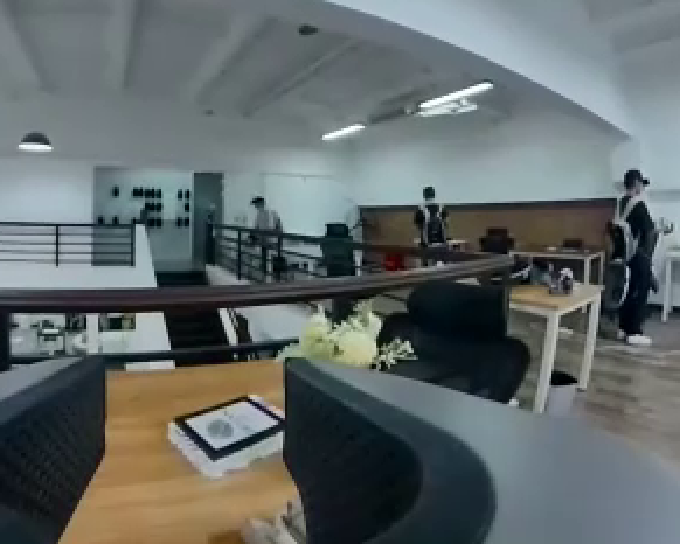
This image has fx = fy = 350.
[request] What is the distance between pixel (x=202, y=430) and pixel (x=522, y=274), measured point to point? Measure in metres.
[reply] 2.42 meters.
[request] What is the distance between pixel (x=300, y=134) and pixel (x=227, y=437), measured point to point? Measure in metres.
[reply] 7.50 meters.
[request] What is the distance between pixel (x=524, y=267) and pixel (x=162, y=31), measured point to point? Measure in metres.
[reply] 4.59 meters.
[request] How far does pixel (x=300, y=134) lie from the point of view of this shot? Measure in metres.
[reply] 7.41 meters.
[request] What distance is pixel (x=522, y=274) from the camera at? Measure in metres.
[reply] 2.56 meters.
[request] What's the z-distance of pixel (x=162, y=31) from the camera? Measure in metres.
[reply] 3.34 meters.
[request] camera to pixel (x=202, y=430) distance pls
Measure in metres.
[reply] 0.71 meters.
